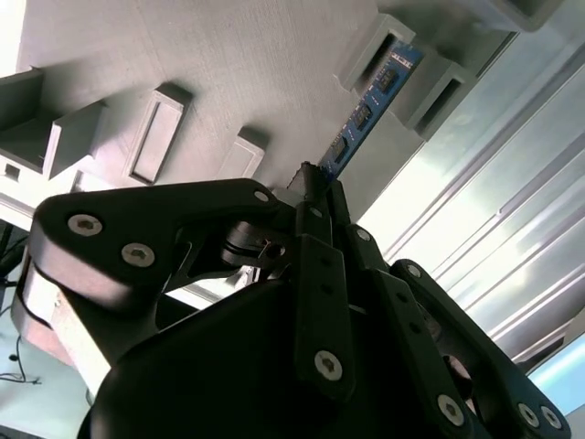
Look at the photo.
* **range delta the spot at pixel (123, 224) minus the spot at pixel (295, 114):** -12 centimetres.
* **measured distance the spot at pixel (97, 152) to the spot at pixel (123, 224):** 16 centimetres.
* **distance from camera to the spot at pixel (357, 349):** 8 centimetres.
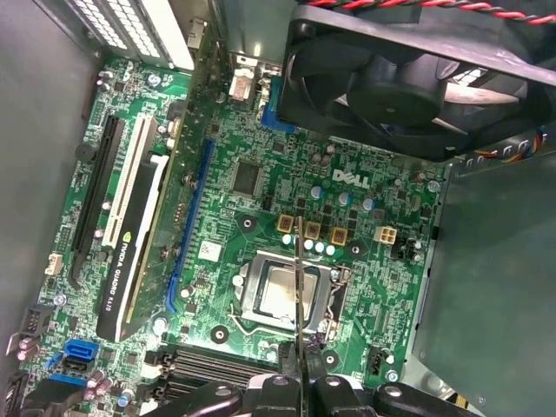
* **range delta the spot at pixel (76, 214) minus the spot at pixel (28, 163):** 4 centimetres.
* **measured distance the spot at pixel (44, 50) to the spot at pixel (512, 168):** 26 centimetres.
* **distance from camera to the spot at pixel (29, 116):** 18 centimetres.
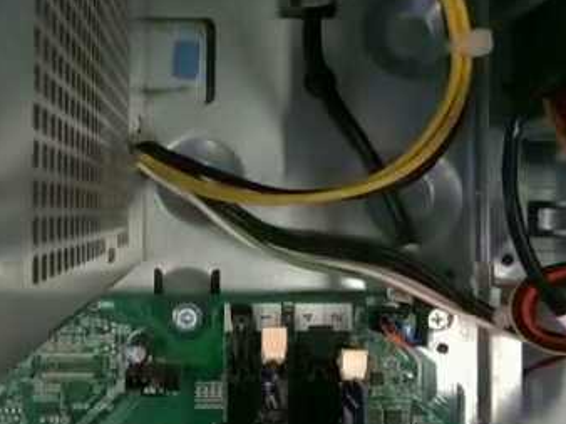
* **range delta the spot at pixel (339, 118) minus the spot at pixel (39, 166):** 14 centimetres.
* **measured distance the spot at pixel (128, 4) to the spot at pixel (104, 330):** 9 centimetres.
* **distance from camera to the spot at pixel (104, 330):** 19 centimetres.
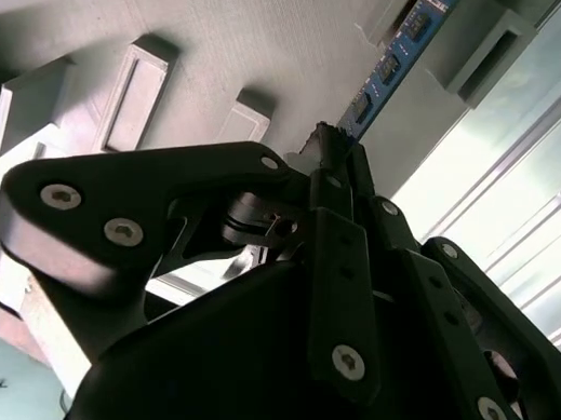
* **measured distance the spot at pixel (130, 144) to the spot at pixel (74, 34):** 5 centimetres.
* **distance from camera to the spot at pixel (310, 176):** 13 centimetres.
